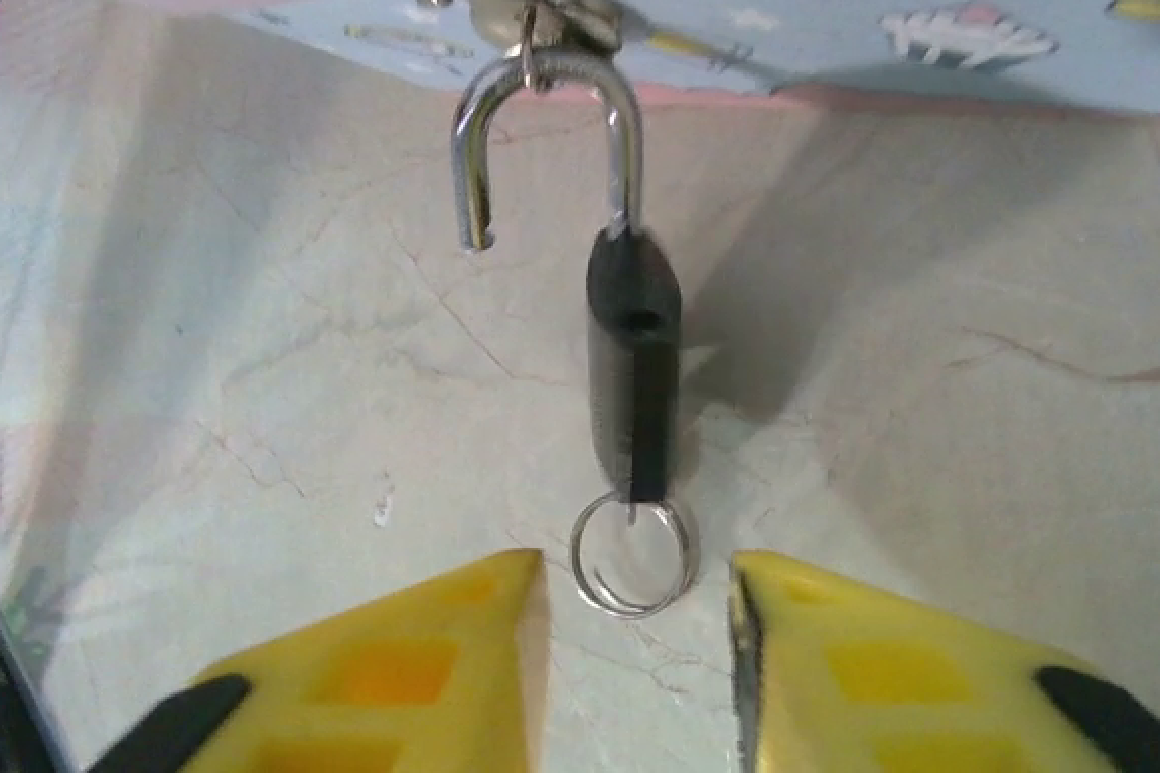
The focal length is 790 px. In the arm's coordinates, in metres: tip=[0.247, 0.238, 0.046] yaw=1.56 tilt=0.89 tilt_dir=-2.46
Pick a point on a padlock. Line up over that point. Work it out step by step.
Padlock: pixel (633, 361)
Where the gripper would land: (785, 553)
Error right in the image: about -0.002 m
Error up in the image: about 0.028 m
Image right, in the arm's axes = (cos(yaw), sin(yaw)) = (cos(1.56), sin(1.56)) = (0.011, 1.000)
Image up, in the arm's axes = (-sin(yaw), cos(yaw)) = (-1.000, 0.011)
Move = error right * image right + error up * image up = -0.002 * (0.011, 1.000) + 0.028 * (-1.000, 0.011) = (-0.028, -0.002) m
Goal = tip + move = (0.247, 0.238) + (-0.028, -0.002) = (0.219, 0.236) m
Distance to move = sqrt((-0.028)^2 + (-0.002)^2) = 0.028 m
Lined up before moving (within 0.02 m)? 0.028 >= 0.02, so no
